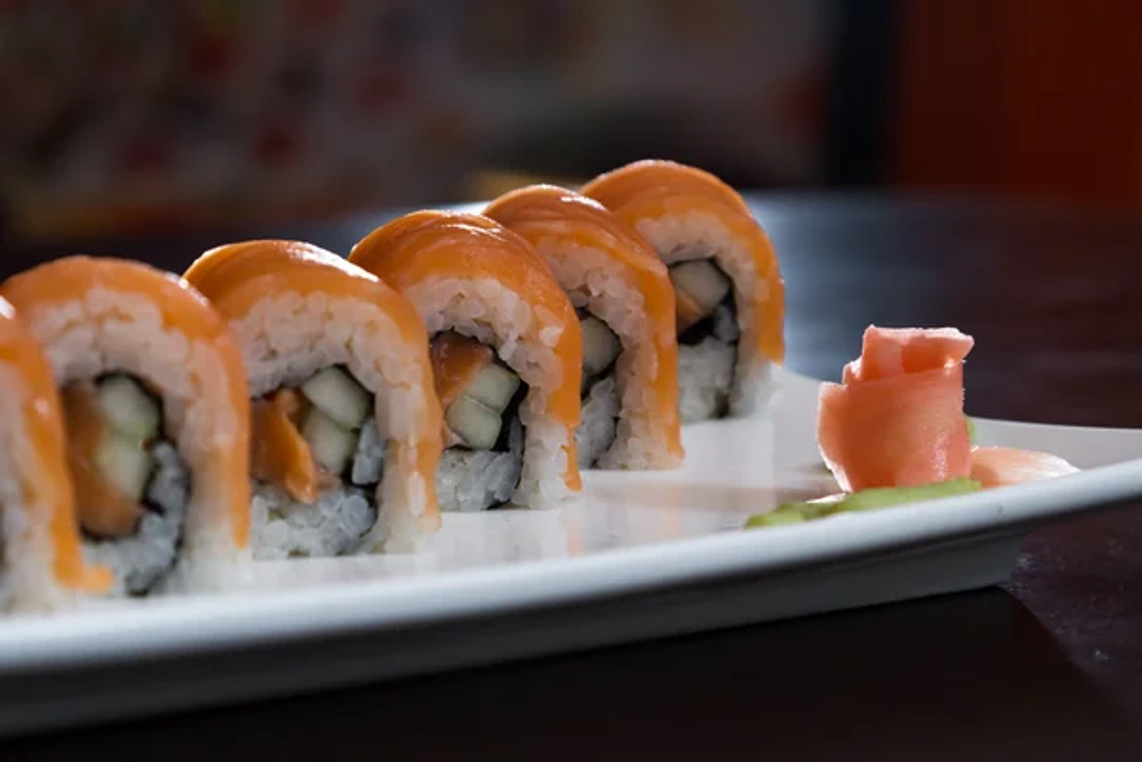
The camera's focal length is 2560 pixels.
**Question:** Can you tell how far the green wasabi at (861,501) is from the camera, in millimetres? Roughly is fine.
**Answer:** I'd estimate 379 mm.

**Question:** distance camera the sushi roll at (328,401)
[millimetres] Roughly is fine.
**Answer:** Somewhere near 383 mm.

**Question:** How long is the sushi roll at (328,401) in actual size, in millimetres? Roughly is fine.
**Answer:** It's 48 mm long.

